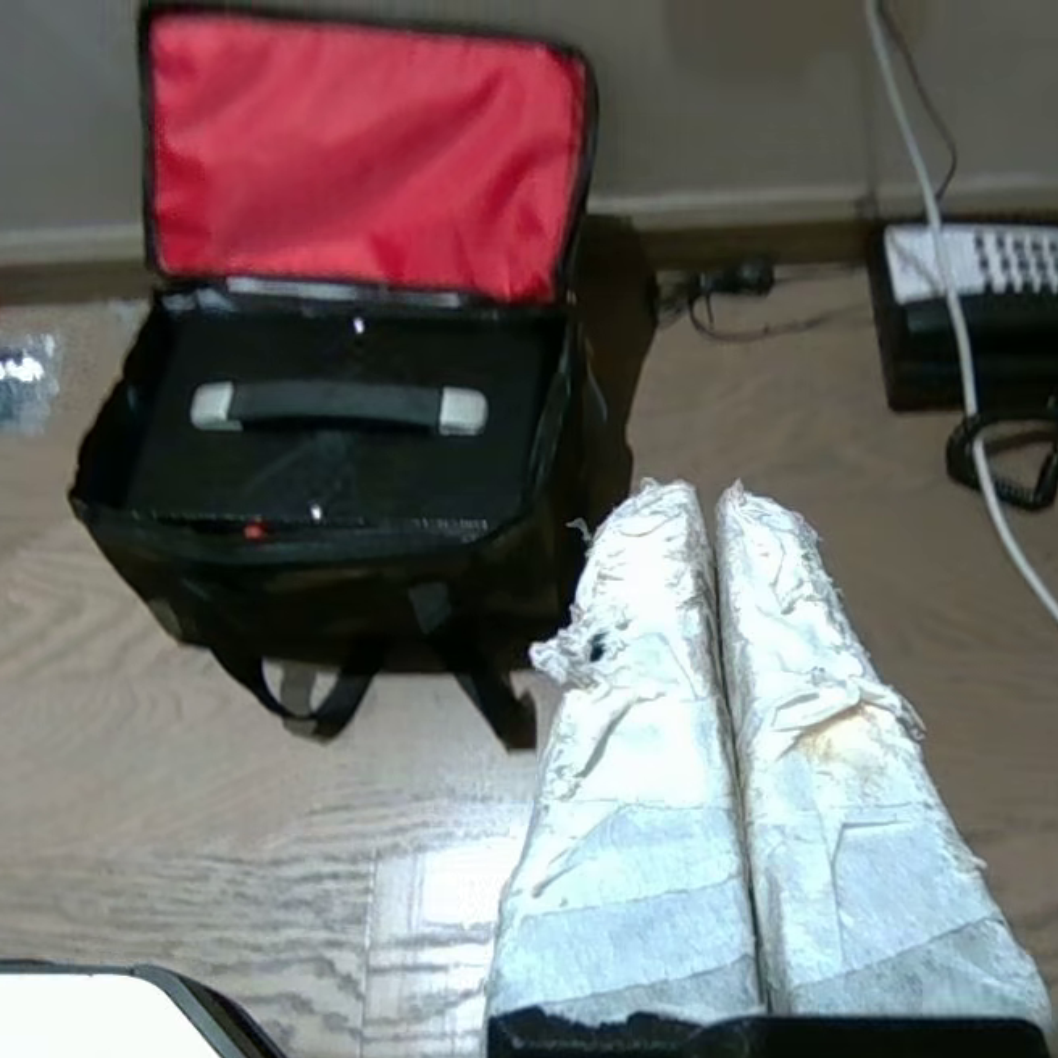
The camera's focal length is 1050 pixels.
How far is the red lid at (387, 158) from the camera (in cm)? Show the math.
Actual size ≈ 30.8 cm
Endpoints: (151, 140), (586, 174)
Size in pixels = √((586 − 151)² + (174 − 140)²) = 436 px
Distance from the camera = focal length × actual size ÷ size in pixels = 1050 × 30.8 ÷ 436 = 74.2 cm
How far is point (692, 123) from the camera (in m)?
0.789
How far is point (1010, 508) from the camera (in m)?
0.803
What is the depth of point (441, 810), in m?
0.723
